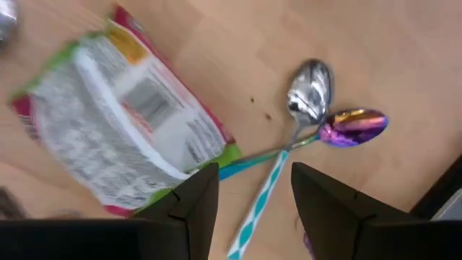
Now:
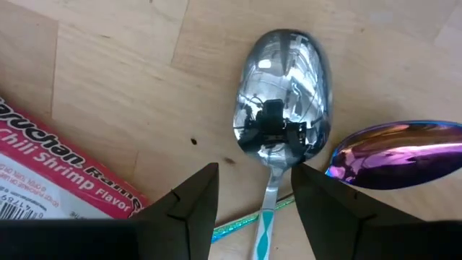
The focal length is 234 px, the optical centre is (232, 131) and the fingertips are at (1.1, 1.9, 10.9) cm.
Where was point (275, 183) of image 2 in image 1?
[296, 134]
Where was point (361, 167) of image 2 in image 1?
[340, 129]
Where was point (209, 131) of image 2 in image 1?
[263, 97]
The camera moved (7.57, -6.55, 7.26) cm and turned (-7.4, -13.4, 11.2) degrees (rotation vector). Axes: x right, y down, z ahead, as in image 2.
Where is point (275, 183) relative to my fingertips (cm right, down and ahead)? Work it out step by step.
In image 1: (296, 134)
Lens distortion: small
With the camera's turn undone = (296, 134) rotated by (7.4, 13.4, -11.2) degrees = (357, 83)
Parallax in y = 83 - 183 = -100 px
Pixels from centre = 83 - 131 = -48 px
Depth = (focal length * move down - pixels from centre * move ahead) / parallax = (234 * (-6.55) - (-48) * 7.26) / (-100) = (-1532.7 - (-348.48)) / (-100) = -1184.22 / (-100) = 11.8 cm
Right of the camera = (x - centre x) * depth / focal length = (275 - 232) * 11.8 / 234 = 2.2 cm
Down from the camera = (y - centre y) * depth / focal length = (183 - 131) * 11.8 / 234 = 2.6 cm
Offset = (right, down, depth) - fingertips = (2.2, 2.6, 11.8) - (1.1, 1.9, 10.9) = (1.1, 0.7, 0.9) cm
Would closing now pinch that exact spot? maybe
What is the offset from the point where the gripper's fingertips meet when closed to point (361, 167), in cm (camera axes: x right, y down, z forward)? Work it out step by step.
In image 1: (340, 129)
Lens distortion: small
With the camera's turn undone = (340, 129) rotated by (7.4, 13.4, -11.2) degrees = (412, 65)
Parallax in y = 65 - 167 = -102 px
Pixels from centre = 65 - 131 = -66 px
Depth = (focal length * move down - pixels from centre * move ahead) / parallax = (234 * (-6.55) - (-66) * 7.26) / (-102) = (-1532.7 - (-479.16)) / (-102) = -1053.54 / (-102) = 10.3 cm
Right of the camera = (x - centre x) * depth / focal length = (361 - 232) * 10.3 / 234 = 5.7 cm
Down from the camera = (y - centre y) * depth / focal length = (167 - 131) * 10.3 / 234 = 1.6 cm
Offset = (right, down, depth) - fingertips = (5.7, 1.6, 10.3) - (1.1, 1.9, 10.9) = (4.6, -0.3, -0.6) cm
Would closing now pinch that exact spot? maybe
